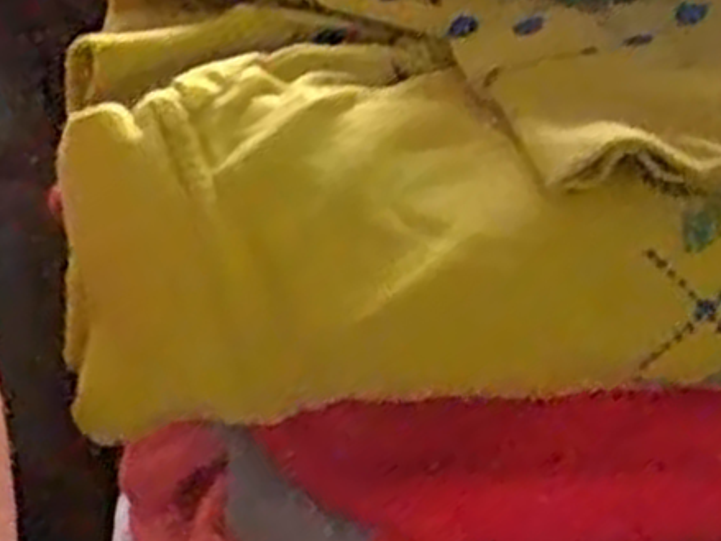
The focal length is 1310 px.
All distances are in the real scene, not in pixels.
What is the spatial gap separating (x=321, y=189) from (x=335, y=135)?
0.019 metres

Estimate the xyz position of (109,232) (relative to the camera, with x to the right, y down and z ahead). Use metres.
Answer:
(-0.065, -0.010, 0.343)

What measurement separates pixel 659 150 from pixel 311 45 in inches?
4.47

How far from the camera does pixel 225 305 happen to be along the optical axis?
330mm

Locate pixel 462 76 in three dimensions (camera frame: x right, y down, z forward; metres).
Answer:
(0.030, -0.058, 0.388)

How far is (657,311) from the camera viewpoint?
0.322 meters

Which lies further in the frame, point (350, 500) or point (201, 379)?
point (350, 500)

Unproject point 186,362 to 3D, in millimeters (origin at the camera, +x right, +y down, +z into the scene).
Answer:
(-43, 23, 329)

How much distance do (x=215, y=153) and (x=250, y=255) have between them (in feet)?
0.098

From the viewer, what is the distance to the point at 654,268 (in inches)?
12.75

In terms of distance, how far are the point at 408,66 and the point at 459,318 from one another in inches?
3.99

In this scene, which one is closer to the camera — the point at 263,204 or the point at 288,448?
the point at 263,204

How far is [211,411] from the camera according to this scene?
32.7cm

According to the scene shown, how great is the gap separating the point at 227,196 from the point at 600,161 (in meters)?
0.097

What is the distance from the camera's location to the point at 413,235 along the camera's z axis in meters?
0.337

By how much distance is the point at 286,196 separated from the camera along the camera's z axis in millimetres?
340

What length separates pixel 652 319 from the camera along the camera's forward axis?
1.056 ft

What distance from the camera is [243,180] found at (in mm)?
340

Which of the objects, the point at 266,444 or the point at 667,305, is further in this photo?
the point at 266,444

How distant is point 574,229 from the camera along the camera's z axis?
1.094ft

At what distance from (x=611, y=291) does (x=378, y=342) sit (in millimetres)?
60
